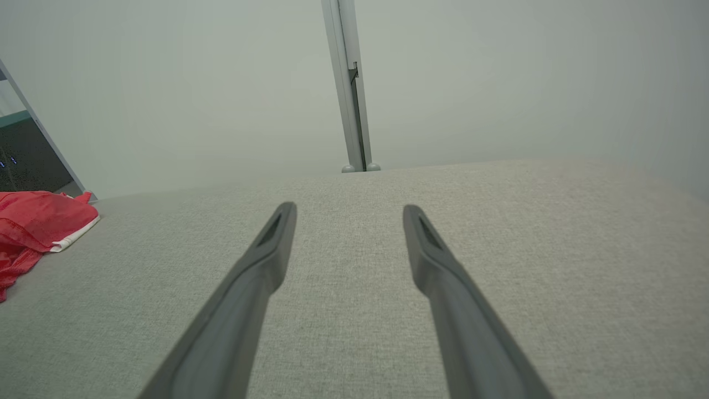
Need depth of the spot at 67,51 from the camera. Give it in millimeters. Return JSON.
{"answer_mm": 691}
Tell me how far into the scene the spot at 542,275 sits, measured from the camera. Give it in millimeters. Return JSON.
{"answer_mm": 219}
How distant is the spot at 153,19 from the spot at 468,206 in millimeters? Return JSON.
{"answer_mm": 815}
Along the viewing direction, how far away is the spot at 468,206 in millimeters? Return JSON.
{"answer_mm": 315}
